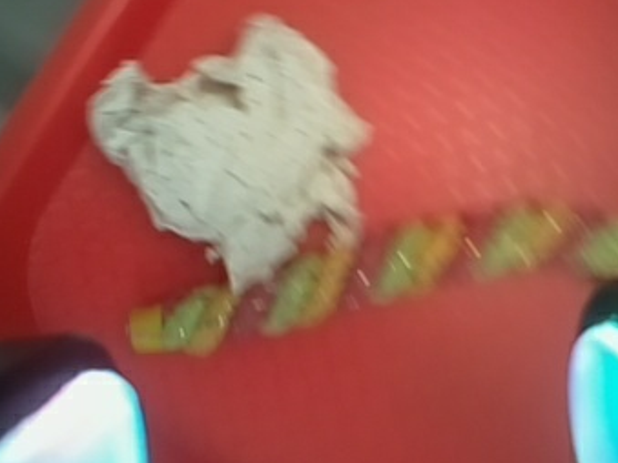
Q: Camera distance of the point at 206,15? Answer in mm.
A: around 176 millimetres
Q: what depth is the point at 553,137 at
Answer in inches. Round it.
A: around 7 inches
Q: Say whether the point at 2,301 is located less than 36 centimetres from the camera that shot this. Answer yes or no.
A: yes
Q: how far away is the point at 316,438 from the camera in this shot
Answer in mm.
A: around 184 millimetres
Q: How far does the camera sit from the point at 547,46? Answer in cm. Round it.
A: around 17 centimetres
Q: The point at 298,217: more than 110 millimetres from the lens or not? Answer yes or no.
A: yes
